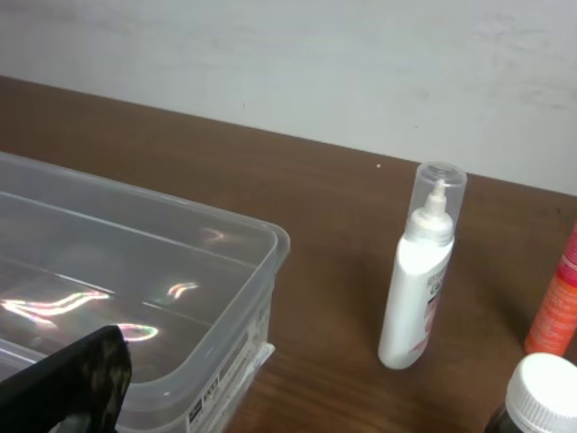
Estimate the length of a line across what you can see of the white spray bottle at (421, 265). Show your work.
True span: about 3.2 cm
Edge pixels: (395, 259), (445, 272)
Span in pixels = sqrt((445 - 395)^2 + (272 - 259)^2) = 52 px
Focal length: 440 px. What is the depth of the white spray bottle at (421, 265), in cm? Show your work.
Distance = focal length * true span / span in pixels = 440 * 3.2 / 52 = 27.1 cm
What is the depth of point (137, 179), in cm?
50.9
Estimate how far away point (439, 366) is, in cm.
31.3
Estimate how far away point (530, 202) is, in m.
0.556
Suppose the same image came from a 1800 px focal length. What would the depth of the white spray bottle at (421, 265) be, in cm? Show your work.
Distance = focal length * true span / span in pixels = 1800 * 3.2 / 52 = 110.8 cm
